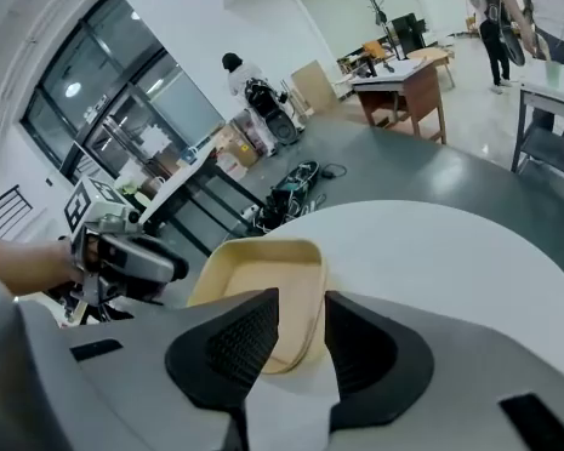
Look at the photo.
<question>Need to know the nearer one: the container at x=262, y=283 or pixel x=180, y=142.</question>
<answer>container at x=262, y=283</answer>
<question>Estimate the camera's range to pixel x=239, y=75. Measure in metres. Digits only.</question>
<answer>1.69</answer>
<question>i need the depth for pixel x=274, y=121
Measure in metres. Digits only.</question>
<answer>2.03</answer>
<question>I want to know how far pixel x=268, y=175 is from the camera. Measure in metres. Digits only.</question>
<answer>2.11</answer>
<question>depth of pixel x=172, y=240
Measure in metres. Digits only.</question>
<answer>2.99</answer>
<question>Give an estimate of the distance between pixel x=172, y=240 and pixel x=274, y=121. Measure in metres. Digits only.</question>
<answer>2.55</answer>
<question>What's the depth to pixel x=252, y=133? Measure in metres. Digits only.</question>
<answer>2.62</answer>
